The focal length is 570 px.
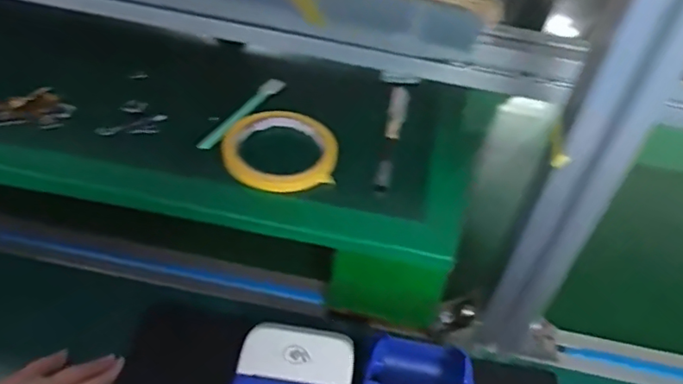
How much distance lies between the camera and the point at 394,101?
0.553 m

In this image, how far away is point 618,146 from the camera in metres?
0.326

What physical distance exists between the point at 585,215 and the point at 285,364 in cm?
22.8

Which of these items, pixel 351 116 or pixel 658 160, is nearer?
pixel 351 116

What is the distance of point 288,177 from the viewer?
473mm

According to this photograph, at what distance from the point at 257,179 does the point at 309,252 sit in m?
0.106

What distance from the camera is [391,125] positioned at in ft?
1.703

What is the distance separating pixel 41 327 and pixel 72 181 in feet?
0.441

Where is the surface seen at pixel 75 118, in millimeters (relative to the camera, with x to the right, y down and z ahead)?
(-229, -63, 501)

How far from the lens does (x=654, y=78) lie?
291mm

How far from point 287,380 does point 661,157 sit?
609 millimetres

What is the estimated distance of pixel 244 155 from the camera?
1.568 ft

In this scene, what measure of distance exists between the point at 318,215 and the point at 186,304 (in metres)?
0.156

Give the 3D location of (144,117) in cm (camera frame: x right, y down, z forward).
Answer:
(-17.3, -6.5, 50.8)

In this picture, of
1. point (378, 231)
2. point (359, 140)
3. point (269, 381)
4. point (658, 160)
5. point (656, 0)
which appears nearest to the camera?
point (656, 0)

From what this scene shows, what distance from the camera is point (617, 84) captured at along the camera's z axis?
29.8 cm

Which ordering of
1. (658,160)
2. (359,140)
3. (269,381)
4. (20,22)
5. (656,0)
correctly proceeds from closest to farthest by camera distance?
1. (656,0)
2. (269,381)
3. (359,140)
4. (20,22)
5. (658,160)

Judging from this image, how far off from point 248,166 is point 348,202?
0.088 meters

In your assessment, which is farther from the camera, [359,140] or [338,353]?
[359,140]

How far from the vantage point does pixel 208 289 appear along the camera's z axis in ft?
1.714

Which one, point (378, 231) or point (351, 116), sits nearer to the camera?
point (378, 231)

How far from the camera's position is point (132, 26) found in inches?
20.67

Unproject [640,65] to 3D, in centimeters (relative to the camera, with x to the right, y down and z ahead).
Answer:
(15.4, -6.5, 28.9)
